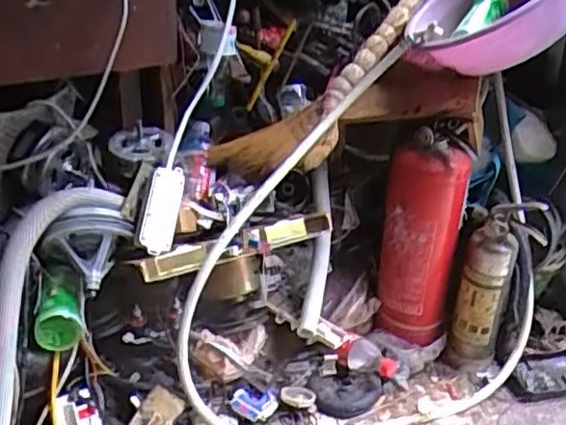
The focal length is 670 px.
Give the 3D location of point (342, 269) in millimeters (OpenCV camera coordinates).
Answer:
(121, 116, 1344)

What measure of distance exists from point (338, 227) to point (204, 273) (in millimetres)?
339

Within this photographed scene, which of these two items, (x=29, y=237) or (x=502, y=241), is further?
(x=502, y=241)

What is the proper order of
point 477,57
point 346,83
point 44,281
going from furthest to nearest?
point 346,83 → point 477,57 → point 44,281

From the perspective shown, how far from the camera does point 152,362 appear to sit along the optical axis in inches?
45.19

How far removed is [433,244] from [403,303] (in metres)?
0.148

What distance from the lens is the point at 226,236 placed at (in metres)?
1.105

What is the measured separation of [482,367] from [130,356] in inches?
26.62

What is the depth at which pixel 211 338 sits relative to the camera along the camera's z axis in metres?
1.163

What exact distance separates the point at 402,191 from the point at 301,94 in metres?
0.306

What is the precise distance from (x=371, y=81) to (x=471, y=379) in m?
0.608

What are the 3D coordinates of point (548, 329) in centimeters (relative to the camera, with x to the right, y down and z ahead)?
(56.5, 25.0, 139.5)

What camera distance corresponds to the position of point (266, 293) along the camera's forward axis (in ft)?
4.049

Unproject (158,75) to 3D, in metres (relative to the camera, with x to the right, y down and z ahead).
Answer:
(-0.215, -0.236, 1.170)

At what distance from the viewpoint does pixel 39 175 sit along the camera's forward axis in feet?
3.537

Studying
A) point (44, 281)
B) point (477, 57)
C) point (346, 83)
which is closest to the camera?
point (44, 281)

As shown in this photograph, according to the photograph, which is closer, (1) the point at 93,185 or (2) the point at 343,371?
(1) the point at 93,185

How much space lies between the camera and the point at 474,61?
1.193 metres

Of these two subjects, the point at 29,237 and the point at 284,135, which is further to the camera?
the point at 284,135

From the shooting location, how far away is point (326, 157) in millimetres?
1213

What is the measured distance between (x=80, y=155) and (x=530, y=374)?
933 mm

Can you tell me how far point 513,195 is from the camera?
1323 millimetres

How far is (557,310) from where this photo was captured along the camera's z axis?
1.422 metres
